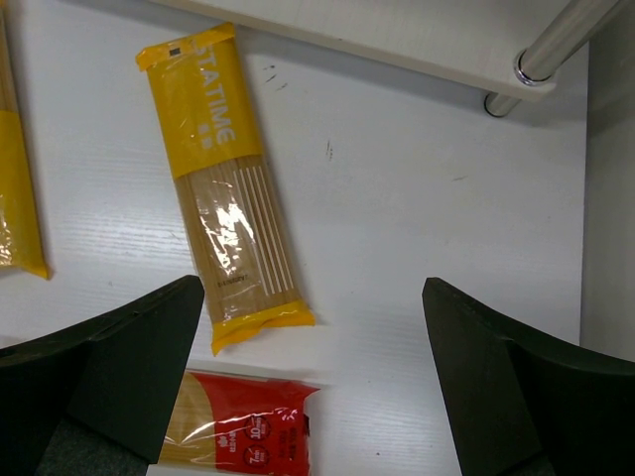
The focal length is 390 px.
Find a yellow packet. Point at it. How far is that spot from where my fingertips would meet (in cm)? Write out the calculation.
Where the fingertips would meet: pixel (310, 285), depth ≈ 14.9 cm
Yellow packet: pixel (232, 218), depth ≈ 32.8 cm
Forward = object depth - fingertip depth = 32.8 - 14.9 = 17.9 cm
Right of the fingertips ≈ -7.3 cm
Down from the fingertips ≈ -3.3 cm
Distance = √(forward² + right² + down²) = √(17.9² + (-7.3)² + (-3.3)²) = 19.6 cm
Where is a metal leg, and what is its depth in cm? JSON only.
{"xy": [578, 22], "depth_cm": 22.8}
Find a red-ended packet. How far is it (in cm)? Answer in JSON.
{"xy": [232, 425], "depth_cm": 30.4}
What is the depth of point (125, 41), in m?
0.369
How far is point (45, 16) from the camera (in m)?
0.372
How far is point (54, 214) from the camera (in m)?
0.355
